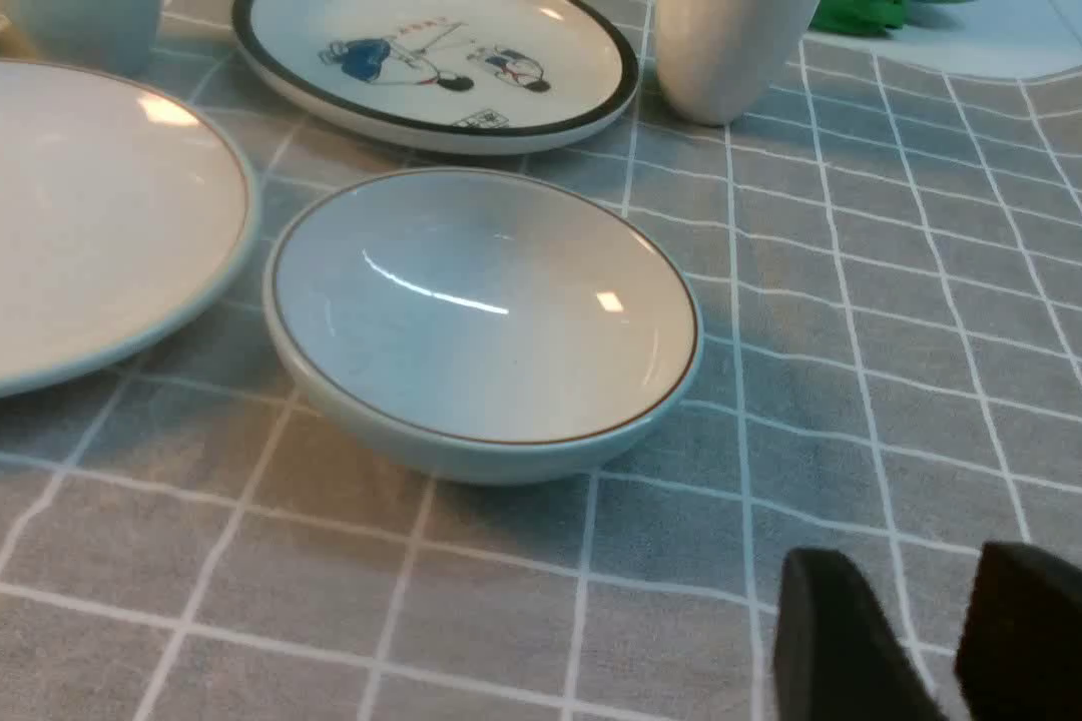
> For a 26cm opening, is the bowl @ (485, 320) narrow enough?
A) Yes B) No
A)
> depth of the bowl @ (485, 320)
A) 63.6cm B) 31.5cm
B)
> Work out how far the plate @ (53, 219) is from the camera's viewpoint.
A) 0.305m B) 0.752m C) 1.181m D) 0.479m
A)
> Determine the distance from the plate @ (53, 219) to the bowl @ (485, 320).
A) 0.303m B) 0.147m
B)
